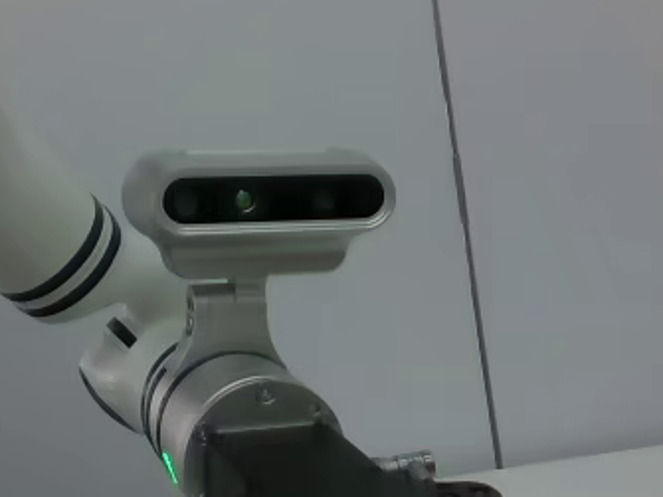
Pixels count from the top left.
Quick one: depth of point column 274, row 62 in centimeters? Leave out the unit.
82.6

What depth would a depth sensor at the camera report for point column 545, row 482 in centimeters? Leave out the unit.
82.4

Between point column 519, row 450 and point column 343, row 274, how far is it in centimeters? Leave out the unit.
17.9

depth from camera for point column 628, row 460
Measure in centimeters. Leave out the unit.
84.0

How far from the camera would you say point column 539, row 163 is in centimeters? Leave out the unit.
83.2

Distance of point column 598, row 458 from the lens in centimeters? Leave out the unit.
85.2

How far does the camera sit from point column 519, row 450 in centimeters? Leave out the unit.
86.3

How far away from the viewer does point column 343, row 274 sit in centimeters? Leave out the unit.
84.9

